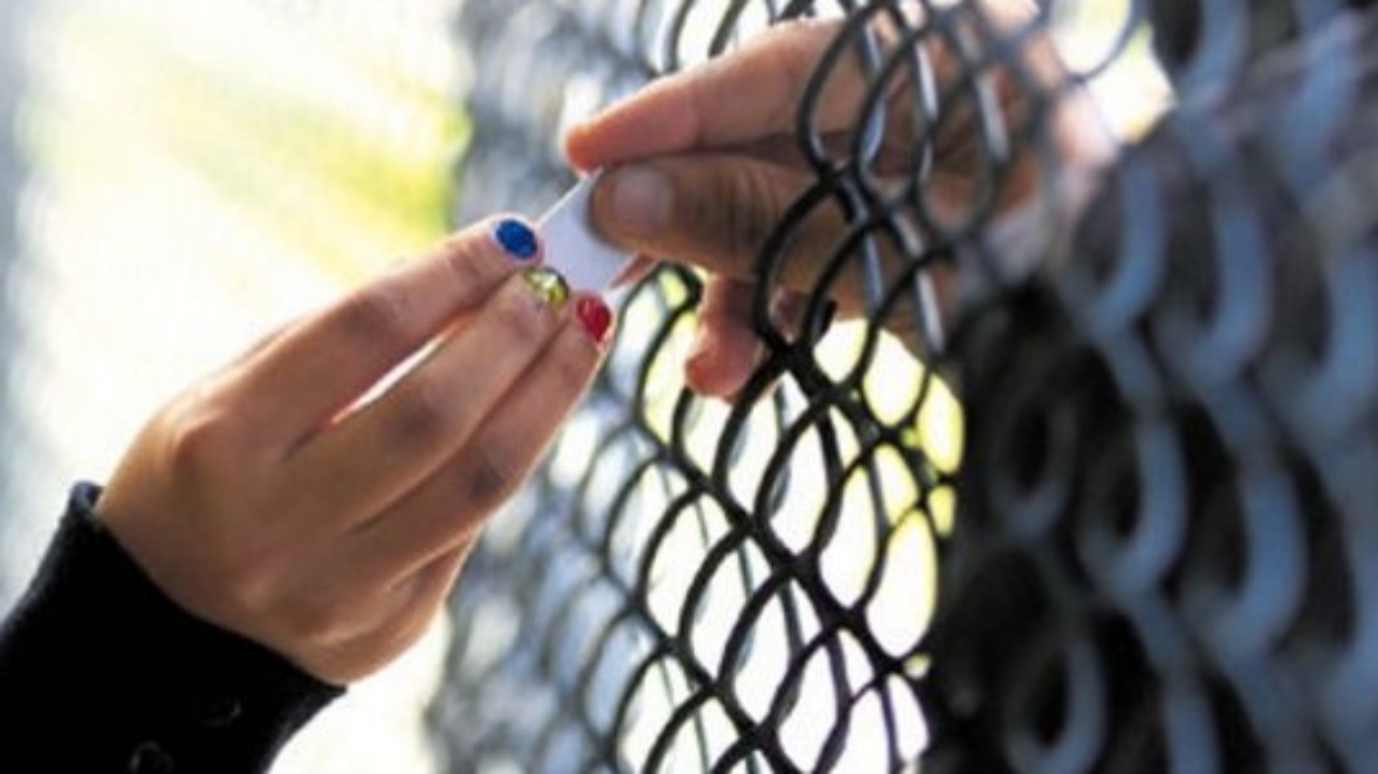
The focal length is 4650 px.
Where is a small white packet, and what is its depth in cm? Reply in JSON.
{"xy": [579, 243], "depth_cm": 105.2}
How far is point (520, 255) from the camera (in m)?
1.044
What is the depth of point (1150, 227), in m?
0.842
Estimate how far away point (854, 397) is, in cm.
98.2
